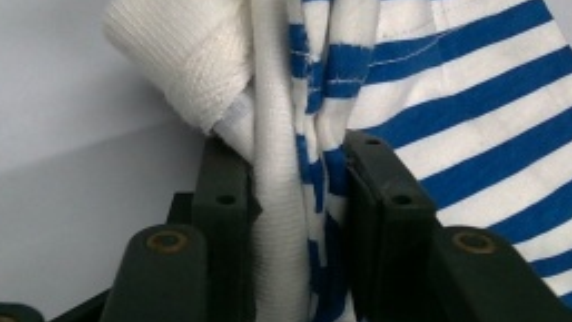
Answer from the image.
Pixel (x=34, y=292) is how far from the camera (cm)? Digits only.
9
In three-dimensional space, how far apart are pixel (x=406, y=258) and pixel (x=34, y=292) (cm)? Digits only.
7
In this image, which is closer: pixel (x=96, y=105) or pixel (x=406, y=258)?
pixel (x=406, y=258)
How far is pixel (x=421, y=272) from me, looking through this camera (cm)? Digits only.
8
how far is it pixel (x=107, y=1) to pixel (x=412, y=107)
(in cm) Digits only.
8
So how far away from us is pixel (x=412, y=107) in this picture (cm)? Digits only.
12
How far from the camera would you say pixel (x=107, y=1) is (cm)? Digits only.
11
